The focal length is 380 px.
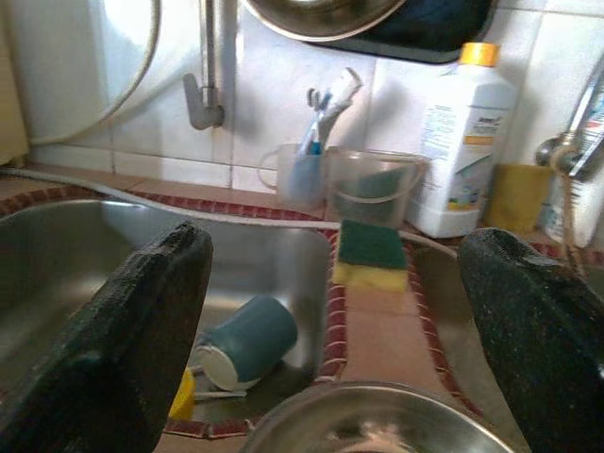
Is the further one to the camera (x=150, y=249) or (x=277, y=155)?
(x=277, y=155)

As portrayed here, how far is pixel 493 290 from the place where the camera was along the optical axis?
8.4cm

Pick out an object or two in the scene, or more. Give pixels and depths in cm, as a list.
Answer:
- steel bowl (377, 419): 19.5 cm

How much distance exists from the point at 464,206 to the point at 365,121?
17.5 cm

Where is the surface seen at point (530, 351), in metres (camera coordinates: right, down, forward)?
(0.043, 0.025, 0.071)

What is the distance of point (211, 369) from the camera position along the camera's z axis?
1.292ft

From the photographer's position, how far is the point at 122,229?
52.7 cm

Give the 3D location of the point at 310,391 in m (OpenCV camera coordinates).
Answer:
(0.004, 0.089, 0.198)

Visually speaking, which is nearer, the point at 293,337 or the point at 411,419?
the point at 411,419

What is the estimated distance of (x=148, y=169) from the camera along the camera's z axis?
1.933 ft

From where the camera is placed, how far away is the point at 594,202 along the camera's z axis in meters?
0.474

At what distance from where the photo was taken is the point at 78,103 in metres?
0.561

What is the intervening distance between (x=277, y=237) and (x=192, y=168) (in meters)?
0.187

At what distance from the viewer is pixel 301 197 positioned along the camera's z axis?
514mm

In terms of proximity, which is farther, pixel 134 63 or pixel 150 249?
pixel 134 63

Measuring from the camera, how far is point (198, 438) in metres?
0.200

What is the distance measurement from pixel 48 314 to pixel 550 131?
2.320ft

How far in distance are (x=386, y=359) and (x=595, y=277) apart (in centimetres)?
38.2
